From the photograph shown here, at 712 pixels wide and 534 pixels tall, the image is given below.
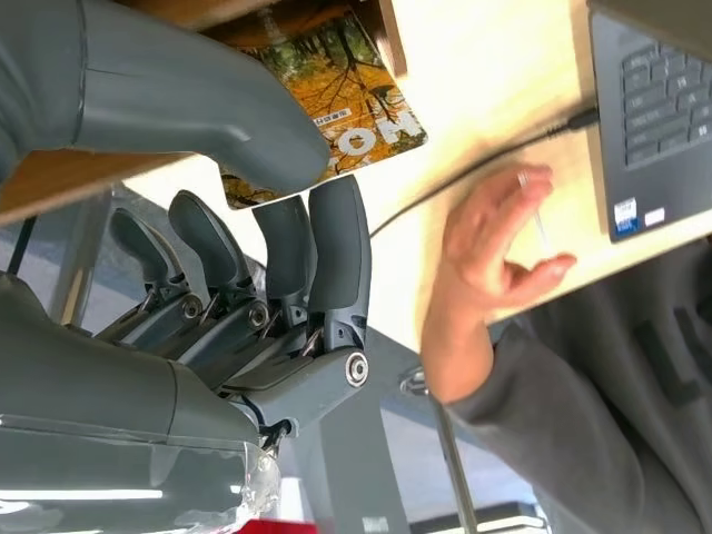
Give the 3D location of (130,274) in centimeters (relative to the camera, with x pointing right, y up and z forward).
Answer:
(-72.8, -2.3, 148.8)

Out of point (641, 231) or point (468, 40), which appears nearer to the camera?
point (468, 40)

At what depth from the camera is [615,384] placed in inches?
22.75

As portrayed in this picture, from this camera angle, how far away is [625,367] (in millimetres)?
581

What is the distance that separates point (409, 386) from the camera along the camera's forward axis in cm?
263.8

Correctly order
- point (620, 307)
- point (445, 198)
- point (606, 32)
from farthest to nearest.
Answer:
point (620, 307), point (445, 198), point (606, 32)

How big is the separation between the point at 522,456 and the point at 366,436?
0.72m

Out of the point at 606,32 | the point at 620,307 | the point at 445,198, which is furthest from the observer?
the point at 620,307

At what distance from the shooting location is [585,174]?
0.39 meters

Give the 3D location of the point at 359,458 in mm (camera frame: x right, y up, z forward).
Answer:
(8, -466, 1159)

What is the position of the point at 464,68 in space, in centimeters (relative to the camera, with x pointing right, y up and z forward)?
(6.5, 12.0, 29.6)

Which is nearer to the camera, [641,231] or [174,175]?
[174,175]

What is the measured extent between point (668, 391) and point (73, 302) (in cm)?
96.0

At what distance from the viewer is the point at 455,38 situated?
28.0 cm

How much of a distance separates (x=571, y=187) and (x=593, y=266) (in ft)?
0.44

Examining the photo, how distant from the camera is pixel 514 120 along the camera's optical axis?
13.19 inches

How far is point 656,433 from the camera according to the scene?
1.785 feet

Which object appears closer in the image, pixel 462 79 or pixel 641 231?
pixel 462 79

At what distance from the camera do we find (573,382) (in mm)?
565

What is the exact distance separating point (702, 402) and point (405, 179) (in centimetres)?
44.9

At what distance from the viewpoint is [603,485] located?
1.720ft

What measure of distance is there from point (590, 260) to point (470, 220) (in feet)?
0.66

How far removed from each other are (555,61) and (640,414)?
43.1 centimetres
